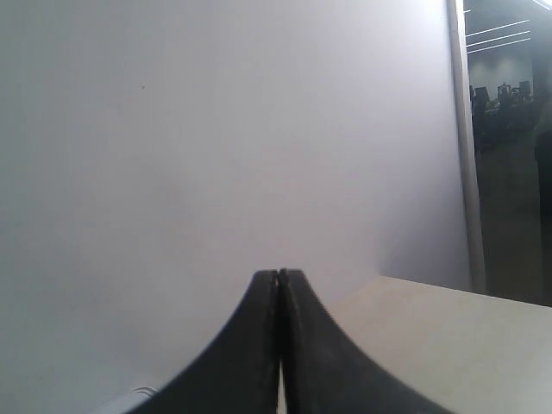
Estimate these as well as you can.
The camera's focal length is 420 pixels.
What's the length of the vector from the spot at (245, 229) to the spot at (547, 134)? [m]
1.332
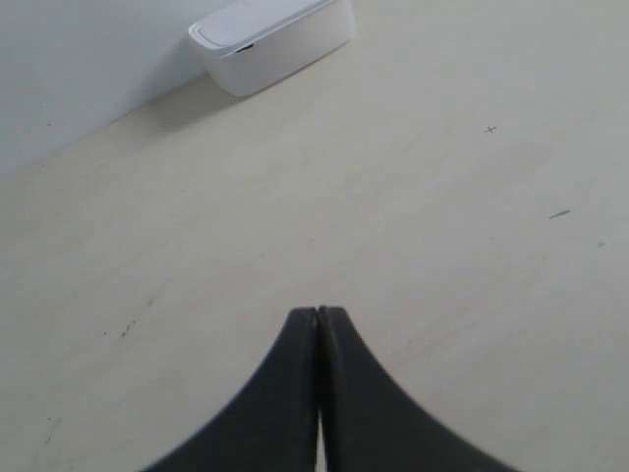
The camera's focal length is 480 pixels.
What's the length of the vector from the spot at (378, 104) to the spot at (364, 174)? [m]
0.103
